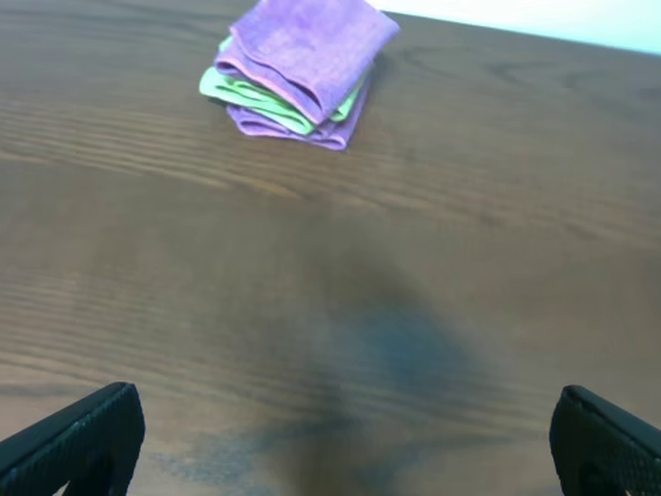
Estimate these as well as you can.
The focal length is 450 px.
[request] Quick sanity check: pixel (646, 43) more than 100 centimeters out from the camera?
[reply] nope
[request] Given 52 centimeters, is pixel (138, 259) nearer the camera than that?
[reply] yep
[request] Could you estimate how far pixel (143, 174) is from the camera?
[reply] It's 39.1 centimeters away.
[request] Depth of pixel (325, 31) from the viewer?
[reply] I'd estimate 39.8 centimeters.
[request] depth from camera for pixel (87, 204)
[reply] Around 36.7 centimeters.
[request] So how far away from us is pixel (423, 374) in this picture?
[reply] Estimated at 30.9 centimeters.
